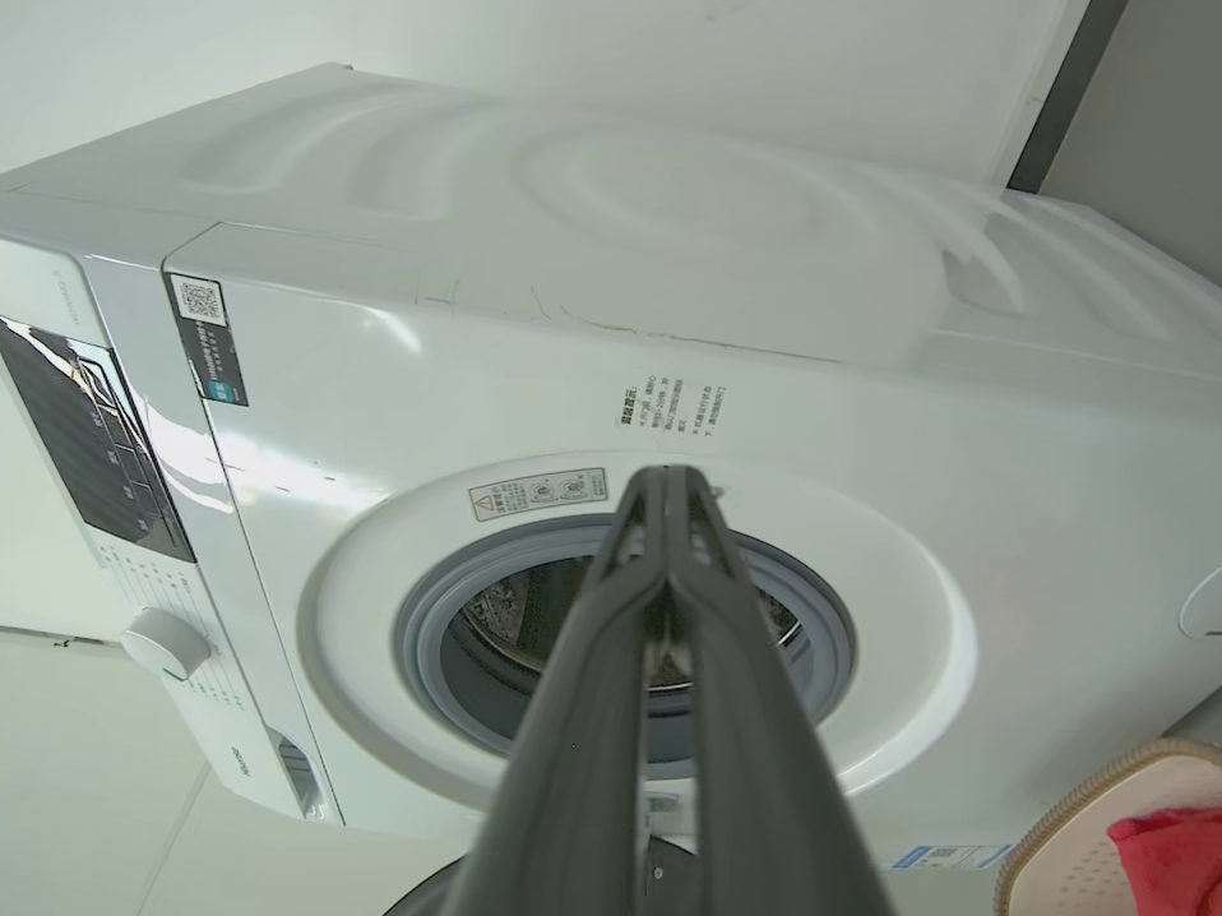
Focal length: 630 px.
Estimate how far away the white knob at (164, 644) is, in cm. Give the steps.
Physical size: about 5.3 cm
Endpoints: (133, 620), (196, 668)
Size in the image = sqrt((196 - 133)^2 + (668 - 620)^2) = 79 px
Distance = focal length * physical size / size in the image = 630 * 5.3 / 79 = 42.3 cm
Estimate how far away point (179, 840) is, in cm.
102.3
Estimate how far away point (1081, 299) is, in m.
0.441
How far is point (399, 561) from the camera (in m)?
0.403
